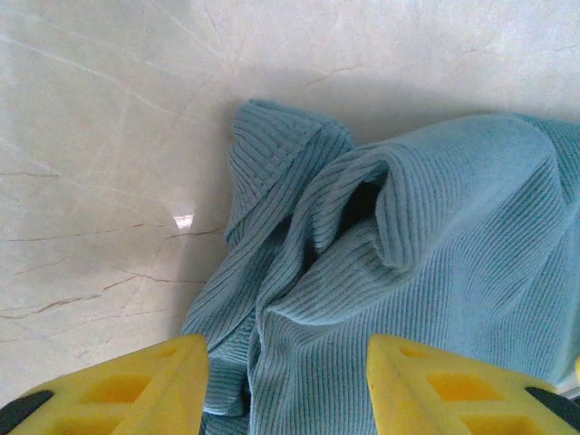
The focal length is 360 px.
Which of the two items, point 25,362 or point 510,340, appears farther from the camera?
point 510,340

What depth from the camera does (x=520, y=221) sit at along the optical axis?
12.6 centimetres

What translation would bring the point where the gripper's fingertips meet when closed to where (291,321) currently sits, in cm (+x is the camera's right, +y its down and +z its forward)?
(0.1, -0.5, 1.0)

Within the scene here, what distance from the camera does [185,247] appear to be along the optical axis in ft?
0.349

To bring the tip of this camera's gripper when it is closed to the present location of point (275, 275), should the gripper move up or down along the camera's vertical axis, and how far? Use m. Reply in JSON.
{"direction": "up", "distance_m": 0.020}

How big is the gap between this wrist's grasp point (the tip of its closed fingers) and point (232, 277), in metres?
0.025

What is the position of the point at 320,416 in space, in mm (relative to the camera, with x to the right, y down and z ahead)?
(11, 63, 112)

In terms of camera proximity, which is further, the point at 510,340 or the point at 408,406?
the point at 510,340

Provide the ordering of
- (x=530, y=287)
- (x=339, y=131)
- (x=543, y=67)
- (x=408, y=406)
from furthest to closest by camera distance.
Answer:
1. (x=530, y=287)
2. (x=543, y=67)
3. (x=339, y=131)
4. (x=408, y=406)

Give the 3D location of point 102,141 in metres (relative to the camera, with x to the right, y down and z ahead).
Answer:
(-0.043, -0.018, 0.083)

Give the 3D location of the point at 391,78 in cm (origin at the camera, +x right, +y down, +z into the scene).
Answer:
(3.1, -4.1, 10.3)

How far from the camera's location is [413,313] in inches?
4.68

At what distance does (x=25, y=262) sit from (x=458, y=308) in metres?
0.137

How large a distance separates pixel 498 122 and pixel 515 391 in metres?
0.079

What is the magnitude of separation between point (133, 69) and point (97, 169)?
0.084 ft

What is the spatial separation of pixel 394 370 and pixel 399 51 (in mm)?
83

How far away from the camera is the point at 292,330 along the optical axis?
105mm

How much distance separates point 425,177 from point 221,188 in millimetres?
54

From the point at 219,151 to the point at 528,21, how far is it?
4.14 inches

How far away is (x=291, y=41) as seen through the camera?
88 mm

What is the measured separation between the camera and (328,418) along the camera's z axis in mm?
112

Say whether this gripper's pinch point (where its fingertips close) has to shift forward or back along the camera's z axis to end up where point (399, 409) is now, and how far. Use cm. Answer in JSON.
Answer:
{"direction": "back", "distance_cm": 2.2}

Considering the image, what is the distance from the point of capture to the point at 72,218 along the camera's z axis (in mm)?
90

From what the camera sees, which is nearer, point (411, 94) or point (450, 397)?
point (450, 397)

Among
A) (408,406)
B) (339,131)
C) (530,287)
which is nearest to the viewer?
(408,406)

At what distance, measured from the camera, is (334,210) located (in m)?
0.087

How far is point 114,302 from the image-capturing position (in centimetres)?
10.7
